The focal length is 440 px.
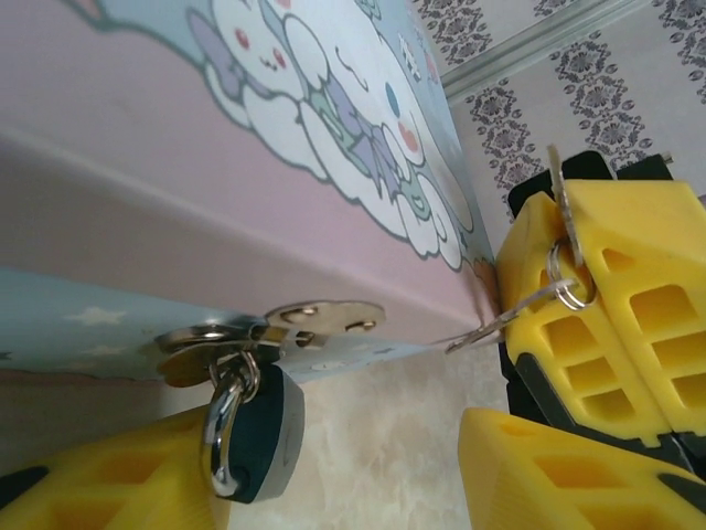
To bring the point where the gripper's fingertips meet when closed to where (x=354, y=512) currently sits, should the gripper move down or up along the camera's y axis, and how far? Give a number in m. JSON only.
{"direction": "down", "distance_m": 0.054}

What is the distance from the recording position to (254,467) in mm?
77

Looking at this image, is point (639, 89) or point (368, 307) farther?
point (639, 89)

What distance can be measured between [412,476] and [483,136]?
60.1cm

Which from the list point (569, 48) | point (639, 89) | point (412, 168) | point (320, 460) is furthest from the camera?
point (569, 48)

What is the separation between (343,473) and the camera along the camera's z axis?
0.159 meters

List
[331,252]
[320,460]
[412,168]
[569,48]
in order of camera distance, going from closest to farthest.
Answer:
[331,252] → [412,168] → [320,460] → [569,48]

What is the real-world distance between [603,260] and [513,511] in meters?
0.053

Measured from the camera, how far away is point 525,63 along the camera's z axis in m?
0.659

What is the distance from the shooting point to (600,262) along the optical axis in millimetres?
88

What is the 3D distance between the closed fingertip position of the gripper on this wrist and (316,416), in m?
0.066

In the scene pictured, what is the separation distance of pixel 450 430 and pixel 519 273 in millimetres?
189

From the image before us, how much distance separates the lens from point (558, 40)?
63.3cm

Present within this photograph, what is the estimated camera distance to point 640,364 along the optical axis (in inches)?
3.71

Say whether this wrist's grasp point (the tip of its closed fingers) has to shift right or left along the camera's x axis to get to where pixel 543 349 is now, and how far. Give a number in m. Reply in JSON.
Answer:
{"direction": "right", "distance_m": 0.046}

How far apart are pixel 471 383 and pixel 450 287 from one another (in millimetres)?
274

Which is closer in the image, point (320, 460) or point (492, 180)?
point (320, 460)

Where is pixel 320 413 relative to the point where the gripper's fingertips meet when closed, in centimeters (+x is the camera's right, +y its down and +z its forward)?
(-1.0, 1.9, 6.5)

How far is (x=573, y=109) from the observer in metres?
0.625

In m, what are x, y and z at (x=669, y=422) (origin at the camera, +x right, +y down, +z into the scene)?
(0.074, 0.035, 0.098)

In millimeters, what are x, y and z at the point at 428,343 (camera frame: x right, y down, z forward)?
(18, 16, 93)

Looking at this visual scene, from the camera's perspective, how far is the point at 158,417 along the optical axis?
103 mm

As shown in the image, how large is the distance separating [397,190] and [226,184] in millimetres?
41

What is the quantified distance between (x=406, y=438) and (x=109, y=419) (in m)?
0.149

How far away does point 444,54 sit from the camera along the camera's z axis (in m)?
0.650

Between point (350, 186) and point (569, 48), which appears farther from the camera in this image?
point (569, 48)

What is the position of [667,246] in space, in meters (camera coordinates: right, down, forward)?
(0.063, -0.004, 0.083)
